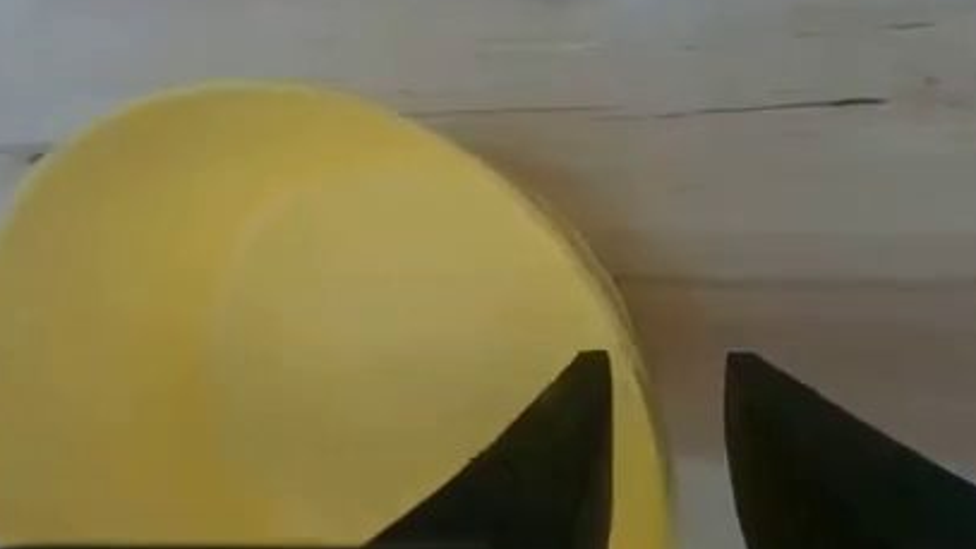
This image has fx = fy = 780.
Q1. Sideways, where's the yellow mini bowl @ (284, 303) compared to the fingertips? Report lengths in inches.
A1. 2.8 left

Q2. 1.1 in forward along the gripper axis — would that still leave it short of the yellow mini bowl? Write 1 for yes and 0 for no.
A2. 1

